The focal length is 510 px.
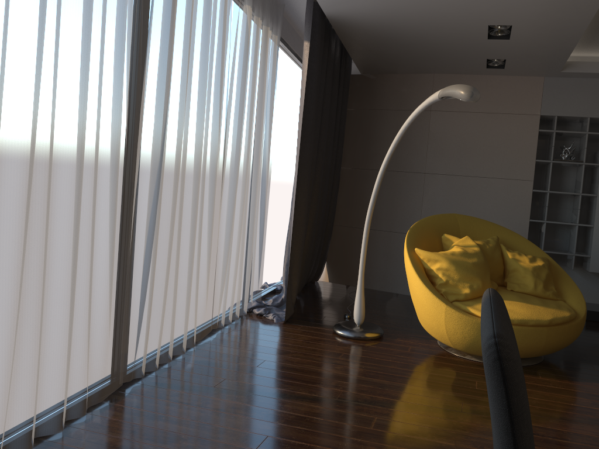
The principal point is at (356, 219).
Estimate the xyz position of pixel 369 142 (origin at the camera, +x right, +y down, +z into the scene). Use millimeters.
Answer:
(156, -893, 6006)

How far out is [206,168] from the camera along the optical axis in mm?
3387

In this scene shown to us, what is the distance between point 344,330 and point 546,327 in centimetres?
146

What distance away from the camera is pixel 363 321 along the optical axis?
4.08 meters

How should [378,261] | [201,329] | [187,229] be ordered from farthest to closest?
[378,261], [201,329], [187,229]

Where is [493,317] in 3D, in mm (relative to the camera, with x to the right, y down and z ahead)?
(178, 127, 666)

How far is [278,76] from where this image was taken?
16.1 ft

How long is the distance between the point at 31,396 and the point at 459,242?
2.96 m

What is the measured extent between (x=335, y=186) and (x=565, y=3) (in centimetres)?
308

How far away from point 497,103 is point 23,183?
4736mm

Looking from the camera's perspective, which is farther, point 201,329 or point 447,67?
point 447,67

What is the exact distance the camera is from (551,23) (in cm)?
385

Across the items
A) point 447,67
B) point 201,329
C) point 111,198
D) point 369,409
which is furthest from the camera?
point 447,67

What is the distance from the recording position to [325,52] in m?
4.76

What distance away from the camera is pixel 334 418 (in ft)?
8.26

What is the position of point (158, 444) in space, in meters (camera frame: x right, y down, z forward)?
(-0.82, 0.93, 2.14)

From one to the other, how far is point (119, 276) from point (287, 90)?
3.20 meters

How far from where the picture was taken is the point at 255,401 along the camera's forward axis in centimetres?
264

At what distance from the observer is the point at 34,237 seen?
1.95 m

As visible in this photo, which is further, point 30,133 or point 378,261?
point 378,261

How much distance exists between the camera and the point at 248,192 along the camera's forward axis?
13.6 ft

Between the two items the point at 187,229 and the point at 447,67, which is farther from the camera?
the point at 447,67

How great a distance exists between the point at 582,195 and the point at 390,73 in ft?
8.19
